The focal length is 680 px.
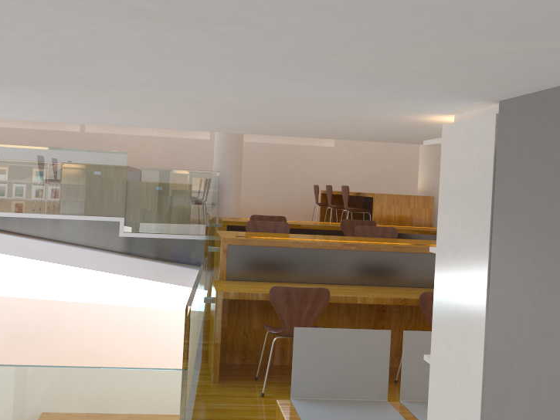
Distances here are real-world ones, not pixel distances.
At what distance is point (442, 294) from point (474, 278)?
8.7 inches

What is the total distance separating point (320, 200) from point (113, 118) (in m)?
8.98

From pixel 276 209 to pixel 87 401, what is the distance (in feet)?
29.8

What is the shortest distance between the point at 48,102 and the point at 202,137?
9.81 metres

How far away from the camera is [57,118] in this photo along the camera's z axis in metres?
2.82

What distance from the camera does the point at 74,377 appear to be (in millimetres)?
2938

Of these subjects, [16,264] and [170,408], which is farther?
[16,264]

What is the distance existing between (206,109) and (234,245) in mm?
2934

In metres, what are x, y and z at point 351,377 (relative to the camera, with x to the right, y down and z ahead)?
(0.33, 0.77, 3.23)

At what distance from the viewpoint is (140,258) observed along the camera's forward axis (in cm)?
808

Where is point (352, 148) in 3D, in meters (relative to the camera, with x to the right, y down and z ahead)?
(1.28, -1.09, 12.13)

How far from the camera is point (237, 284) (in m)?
4.88

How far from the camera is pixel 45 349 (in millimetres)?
11498

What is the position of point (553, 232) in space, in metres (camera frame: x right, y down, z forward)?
(0.56, 0.04, 1.43)

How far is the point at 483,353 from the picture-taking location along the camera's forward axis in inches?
68.1

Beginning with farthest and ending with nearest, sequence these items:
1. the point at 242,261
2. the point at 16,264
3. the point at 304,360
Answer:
the point at 16,264 → the point at 242,261 → the point at 304,360

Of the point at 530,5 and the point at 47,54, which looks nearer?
the point at 530,5

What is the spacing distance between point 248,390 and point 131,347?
7.73 metres

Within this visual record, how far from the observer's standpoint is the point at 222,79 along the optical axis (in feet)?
5.05

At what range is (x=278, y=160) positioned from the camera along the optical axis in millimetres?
11946

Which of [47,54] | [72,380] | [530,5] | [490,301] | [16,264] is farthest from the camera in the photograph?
[16,264]

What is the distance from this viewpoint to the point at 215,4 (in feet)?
2.94

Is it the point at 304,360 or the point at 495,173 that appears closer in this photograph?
the point at 495,173
